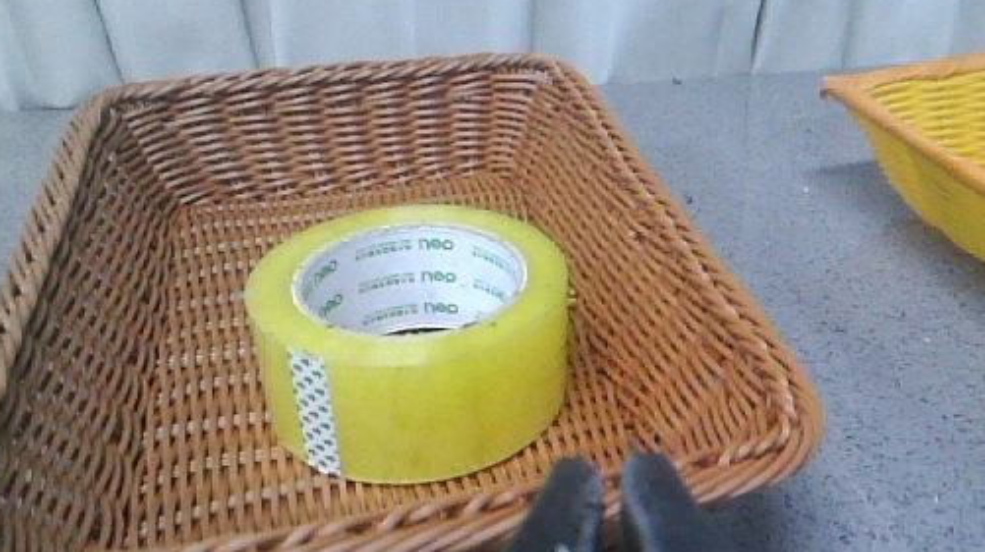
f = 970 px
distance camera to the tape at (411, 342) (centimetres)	30.6
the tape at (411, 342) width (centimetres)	10.3
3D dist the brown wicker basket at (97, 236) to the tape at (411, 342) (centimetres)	17.1
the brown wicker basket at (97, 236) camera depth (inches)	15.4
